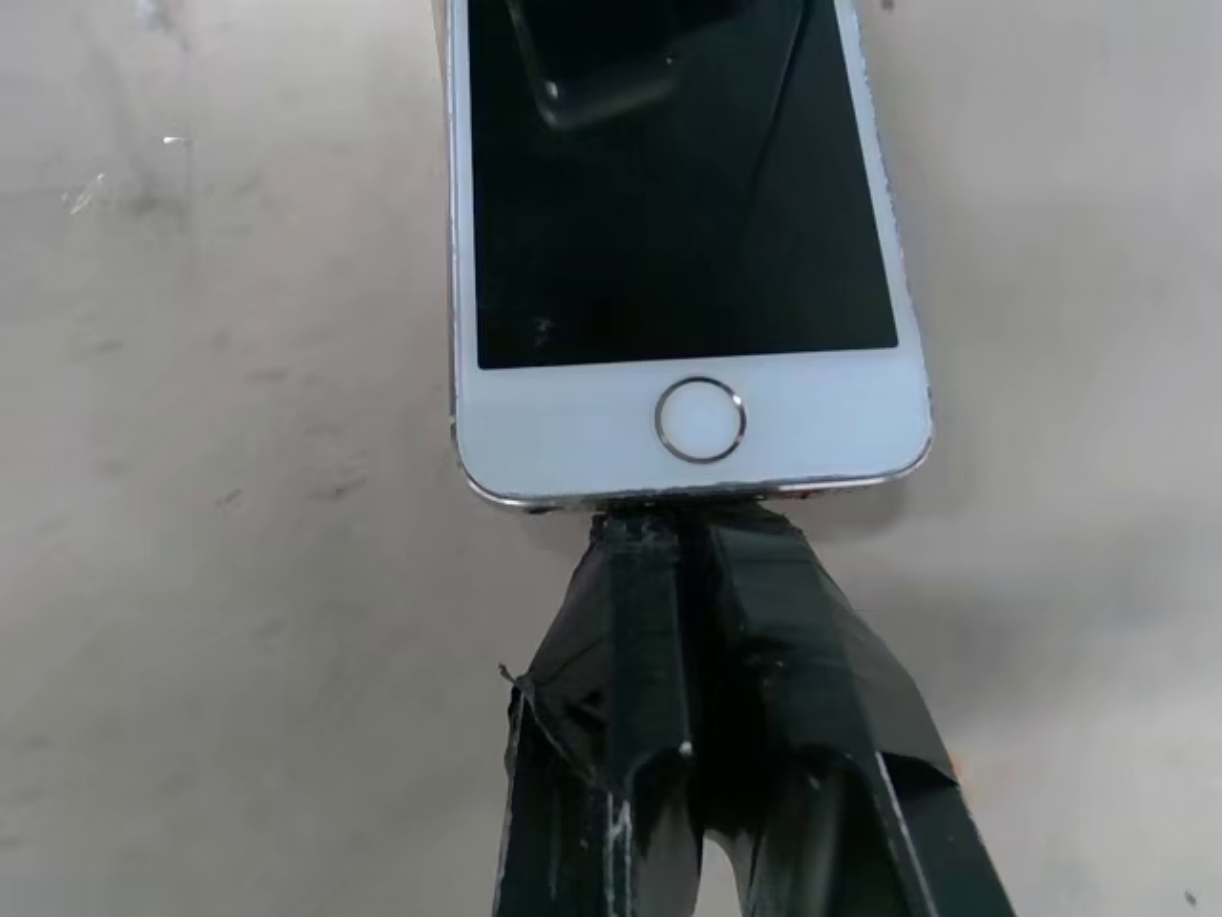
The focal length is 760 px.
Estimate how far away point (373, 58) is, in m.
0.112
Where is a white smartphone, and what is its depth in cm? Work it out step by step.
Position in the image: (684, 319)
Opposite edges: (452, 254), (901, 247)
Apparent span = √((901 − 452)² + (254 − 247)²) = 449 px
True span ≈ 5.7 cm
Depth = focal length × true span ÷ apparent span = 760 × 5.7 ÷ 449 = 9.6 cm
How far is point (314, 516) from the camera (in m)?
0.101
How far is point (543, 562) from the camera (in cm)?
10.0
